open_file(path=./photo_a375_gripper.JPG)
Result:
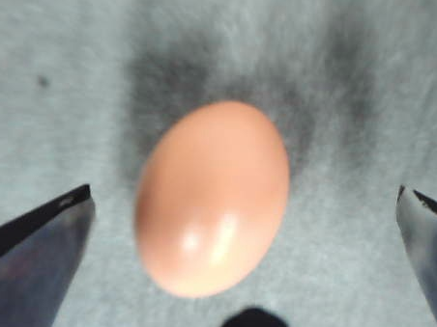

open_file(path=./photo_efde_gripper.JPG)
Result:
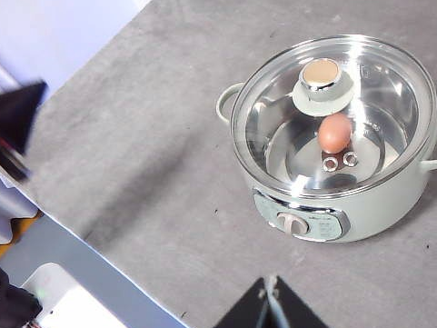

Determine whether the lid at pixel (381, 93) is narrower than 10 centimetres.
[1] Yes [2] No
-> [2] No
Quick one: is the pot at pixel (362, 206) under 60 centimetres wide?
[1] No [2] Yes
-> [2] Yes
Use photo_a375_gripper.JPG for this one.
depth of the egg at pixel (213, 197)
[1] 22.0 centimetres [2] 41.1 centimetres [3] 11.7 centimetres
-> [3] 11.7 centimetres
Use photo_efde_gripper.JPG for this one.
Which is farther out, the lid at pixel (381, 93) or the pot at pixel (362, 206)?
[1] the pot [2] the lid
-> [2] the lid
